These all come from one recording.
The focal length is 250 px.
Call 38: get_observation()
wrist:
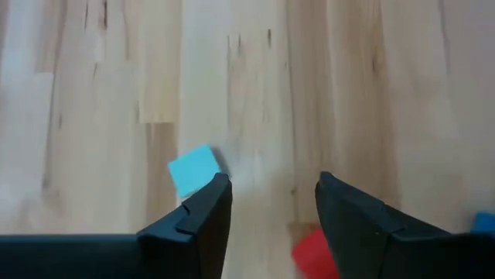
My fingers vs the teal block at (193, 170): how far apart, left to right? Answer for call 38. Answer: With respect to the gripper tips, the lateral displacement of the teal block at (193, 170) is 5.4 centimetres left.
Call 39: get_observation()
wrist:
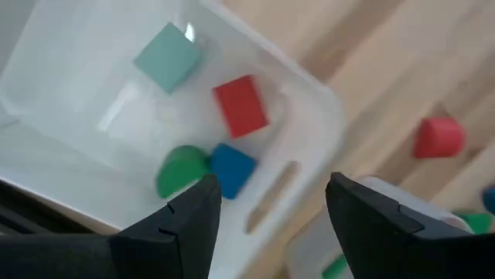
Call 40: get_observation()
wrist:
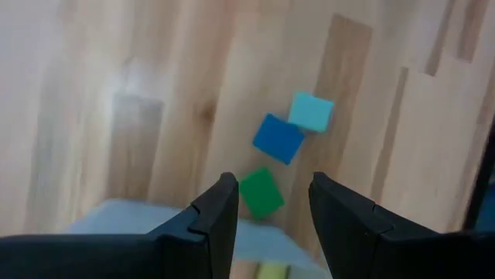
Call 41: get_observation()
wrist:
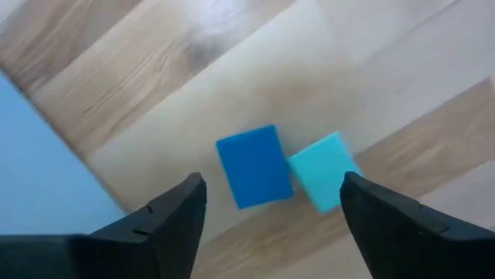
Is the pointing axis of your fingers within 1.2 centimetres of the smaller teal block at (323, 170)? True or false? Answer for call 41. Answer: false
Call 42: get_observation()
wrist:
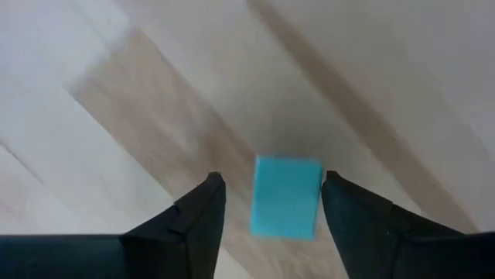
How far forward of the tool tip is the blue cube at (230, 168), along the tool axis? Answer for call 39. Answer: The forward distance from the fingertips along the gripper's axis to the blue cube at (230, 168) is 7.4 centimetres.
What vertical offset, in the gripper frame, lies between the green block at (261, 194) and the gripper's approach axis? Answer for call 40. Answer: From the hand camera's perspective, the green block at (261, 194) is offset from the gripper centerline by 6.2 centimetres down.
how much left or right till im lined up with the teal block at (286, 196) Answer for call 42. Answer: The left/right gap between the gripper fingers and the teal block at (286, 196) measures 0.6 centimetres right.
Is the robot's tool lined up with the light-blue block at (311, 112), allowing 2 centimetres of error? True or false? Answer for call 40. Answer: false
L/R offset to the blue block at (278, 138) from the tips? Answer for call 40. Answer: The lateral move that lines the hand up with the blue block at (278, 138) is 1.4 centimetres right.
